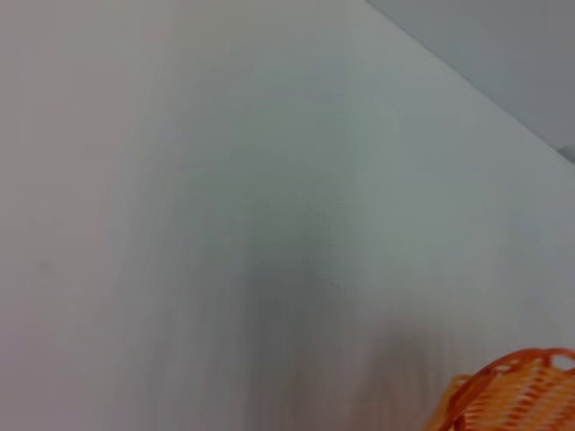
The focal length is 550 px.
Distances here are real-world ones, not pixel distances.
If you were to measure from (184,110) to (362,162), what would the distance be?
10.5 cm

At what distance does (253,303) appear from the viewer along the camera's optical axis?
0.212 m

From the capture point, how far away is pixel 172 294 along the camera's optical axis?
191mm

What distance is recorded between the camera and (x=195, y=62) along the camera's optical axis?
23.1cm

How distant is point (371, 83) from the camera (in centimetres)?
31.3

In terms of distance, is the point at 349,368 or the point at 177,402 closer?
the point at 177,402

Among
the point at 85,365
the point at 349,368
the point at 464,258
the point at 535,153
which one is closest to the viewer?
the point at 85,365

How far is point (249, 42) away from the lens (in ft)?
0.843

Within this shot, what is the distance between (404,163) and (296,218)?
0.324 feet

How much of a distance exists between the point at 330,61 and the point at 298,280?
0.424ft

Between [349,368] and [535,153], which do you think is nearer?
[349,368]

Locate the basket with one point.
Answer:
[512,395]

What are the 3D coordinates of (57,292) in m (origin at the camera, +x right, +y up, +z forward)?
(-0.068, -0.022, 0.166)

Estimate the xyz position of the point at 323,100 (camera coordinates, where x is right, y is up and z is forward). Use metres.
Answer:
(0.022, 0.060, 0.280)

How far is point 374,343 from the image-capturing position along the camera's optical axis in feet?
0.813

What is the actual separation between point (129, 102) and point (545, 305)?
0.984ft

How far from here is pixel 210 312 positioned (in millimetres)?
198

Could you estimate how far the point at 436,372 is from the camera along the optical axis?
270 millimetres
